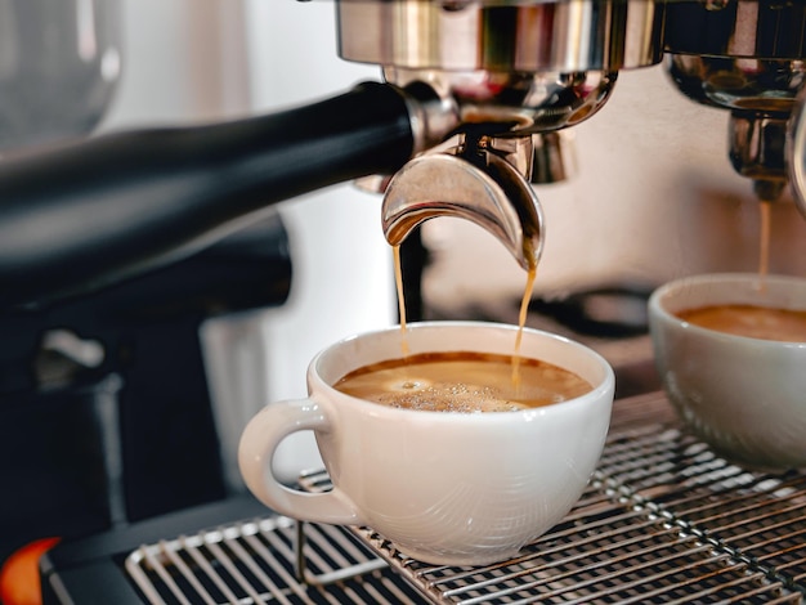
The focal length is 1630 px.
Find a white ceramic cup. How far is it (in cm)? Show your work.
Pixel: (439, 451)
Edges: (241, 456), (601, 443)
Apparent span = √((601 - 241)² + (456 - 443)²) = 360 px
Actual span ≈ 11.3 cm
Depth = focal length · actual span / apparent span = 1630 · 11.3 / 360 = 51.2 cm
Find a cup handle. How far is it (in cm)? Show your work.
Pixel: (264, 474)
Edges: (260, 411), (319, 521)
Apparent span = √((319 - 260)² + (521 - 411)²) = 125 px
Actual span ≈ 4.0 cm
Depth = focal length · actual span / apparent span = 1630 · 4.0 / 125 = 52.2 cm
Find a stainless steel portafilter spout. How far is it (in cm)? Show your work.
Pixel: (466, 200)
Edges: (389, 183), (542, 215)
Apparent span = √((542 - 389)² + (215 - 183)²) = 156 px
Actual span ≈ 4.5 cm
Depth = focal length · actual span / apparent span = 1630 · 4.5 / 156 = 47.0 cm
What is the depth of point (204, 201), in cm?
43.4
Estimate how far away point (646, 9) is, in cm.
46.7
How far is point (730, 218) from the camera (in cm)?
61.5
